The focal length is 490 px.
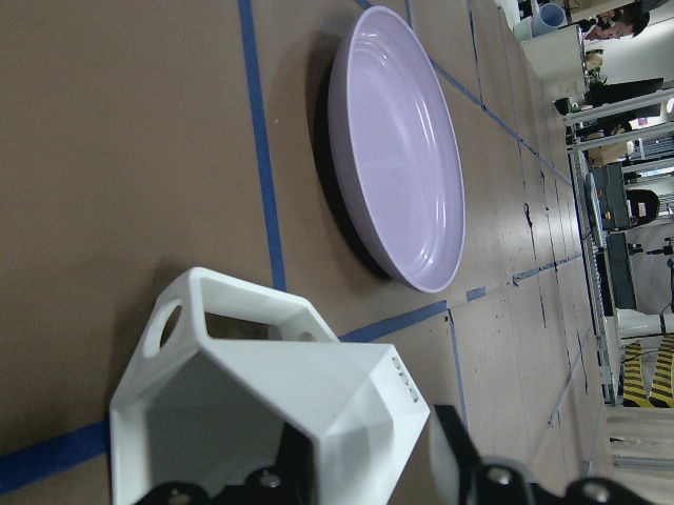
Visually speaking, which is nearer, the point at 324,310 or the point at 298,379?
the point at 298,379

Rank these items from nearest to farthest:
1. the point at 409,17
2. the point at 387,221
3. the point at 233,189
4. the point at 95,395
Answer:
the point at 95,395, the point at 233,189, the point at 387,221, the point at 409,17

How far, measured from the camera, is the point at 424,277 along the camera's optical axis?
0.362m

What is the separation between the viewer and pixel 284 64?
26.3 cm

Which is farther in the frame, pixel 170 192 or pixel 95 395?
pixel 170 192

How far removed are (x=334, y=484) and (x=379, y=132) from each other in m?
0.270

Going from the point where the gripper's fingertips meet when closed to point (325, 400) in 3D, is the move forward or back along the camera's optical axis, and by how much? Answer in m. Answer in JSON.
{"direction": "back", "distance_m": 0.022}

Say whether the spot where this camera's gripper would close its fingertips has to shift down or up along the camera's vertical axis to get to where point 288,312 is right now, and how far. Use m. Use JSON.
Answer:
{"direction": "up", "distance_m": 0.031}

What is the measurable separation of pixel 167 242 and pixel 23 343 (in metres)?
0.060

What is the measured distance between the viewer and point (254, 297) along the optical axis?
19.5cm

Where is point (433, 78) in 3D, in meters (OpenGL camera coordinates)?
(0.076, 0.143, -0.401)

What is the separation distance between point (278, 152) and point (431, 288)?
0.488 feet

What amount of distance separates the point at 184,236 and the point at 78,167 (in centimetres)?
4.6

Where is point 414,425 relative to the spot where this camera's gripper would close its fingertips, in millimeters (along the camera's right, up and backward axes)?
(16, -8, -27)

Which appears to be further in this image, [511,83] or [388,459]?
[511,83]

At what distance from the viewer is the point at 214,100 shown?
0.213 m

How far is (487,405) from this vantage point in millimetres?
499

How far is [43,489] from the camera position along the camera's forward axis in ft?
0.440

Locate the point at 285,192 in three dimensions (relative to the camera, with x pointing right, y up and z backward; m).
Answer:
(-0.028, 0.031, -0.249)

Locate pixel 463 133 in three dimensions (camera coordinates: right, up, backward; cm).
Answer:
(14.0, 13.7, -56.0)

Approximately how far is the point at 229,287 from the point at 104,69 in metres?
0.087

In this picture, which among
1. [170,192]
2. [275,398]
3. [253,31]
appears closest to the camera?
[275,398]

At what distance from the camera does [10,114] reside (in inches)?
5.50

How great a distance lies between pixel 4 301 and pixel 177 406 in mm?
64

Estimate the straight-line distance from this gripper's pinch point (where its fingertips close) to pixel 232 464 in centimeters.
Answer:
6.3

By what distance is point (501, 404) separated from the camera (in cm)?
54.7

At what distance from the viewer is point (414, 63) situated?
0.388 meters
